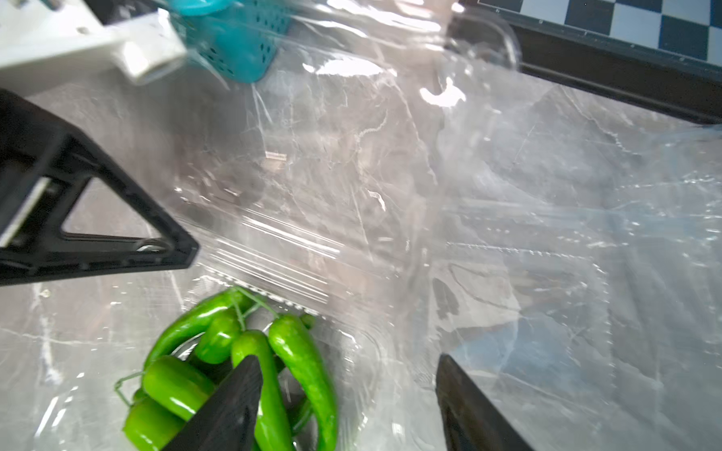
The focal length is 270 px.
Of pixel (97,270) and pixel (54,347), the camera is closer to pixel (97,270).
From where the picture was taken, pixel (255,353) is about 6.8 inches away.
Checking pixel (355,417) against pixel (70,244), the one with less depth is pixel (70,244).
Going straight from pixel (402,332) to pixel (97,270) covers 7.3 inches.
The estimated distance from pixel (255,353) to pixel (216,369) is 1.9 inches.
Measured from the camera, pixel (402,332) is 8.1 inches away.
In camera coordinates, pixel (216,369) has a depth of 7.6 inches.
